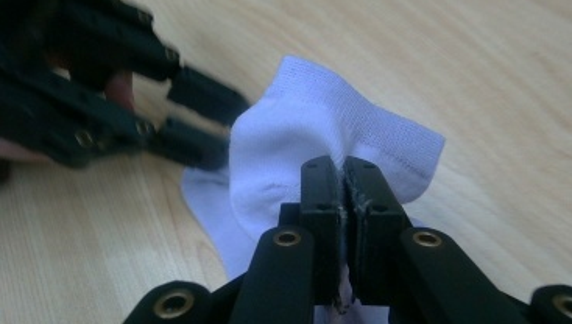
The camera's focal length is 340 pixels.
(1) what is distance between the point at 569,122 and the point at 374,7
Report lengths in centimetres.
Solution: Roughly 14.3 centimetres
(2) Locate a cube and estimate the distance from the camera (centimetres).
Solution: The camera can't see the cube from here.
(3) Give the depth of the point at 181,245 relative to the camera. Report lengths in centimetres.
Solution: Roughly 17.6 centimetres
